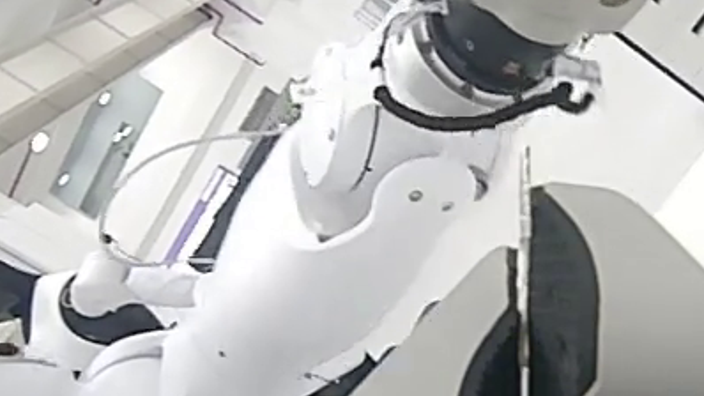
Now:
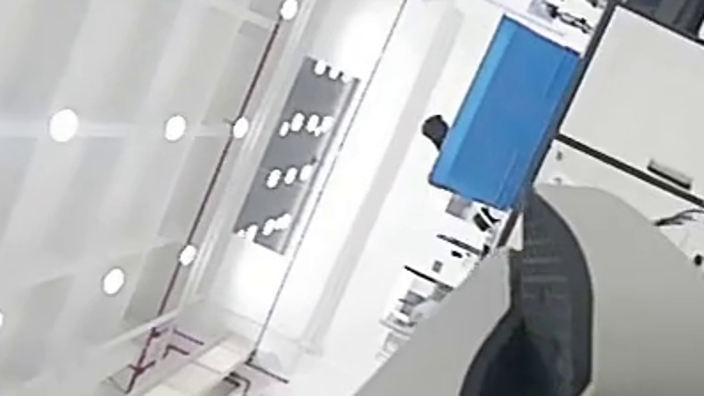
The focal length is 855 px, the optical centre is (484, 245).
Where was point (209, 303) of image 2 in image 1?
out of view
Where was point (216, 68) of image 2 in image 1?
out of view
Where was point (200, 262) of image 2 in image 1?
out of view
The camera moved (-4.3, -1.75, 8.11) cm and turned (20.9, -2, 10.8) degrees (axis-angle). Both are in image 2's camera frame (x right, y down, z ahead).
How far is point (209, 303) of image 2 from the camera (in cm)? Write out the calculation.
Same point in image 1: out of view, so can't triangulate
Depth ≈ 632.3 cm
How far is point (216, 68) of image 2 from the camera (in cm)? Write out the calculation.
Same point in image 1: out of view, so can't triangulate
Depth ≈ 577.6 cm
